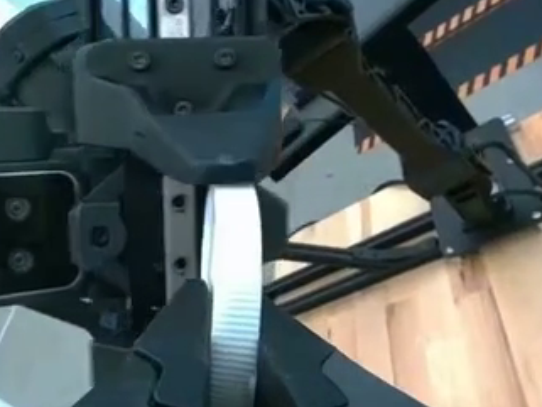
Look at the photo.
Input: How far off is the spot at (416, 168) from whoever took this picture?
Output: 0.661 meters
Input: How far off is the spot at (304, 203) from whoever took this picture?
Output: 2.434 meters
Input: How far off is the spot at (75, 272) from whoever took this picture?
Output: 0.179 meters
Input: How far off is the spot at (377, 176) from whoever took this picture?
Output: 2.236 meters
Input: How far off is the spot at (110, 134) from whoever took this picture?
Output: 0.140 meters
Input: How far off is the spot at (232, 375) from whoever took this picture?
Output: 0.084 meters
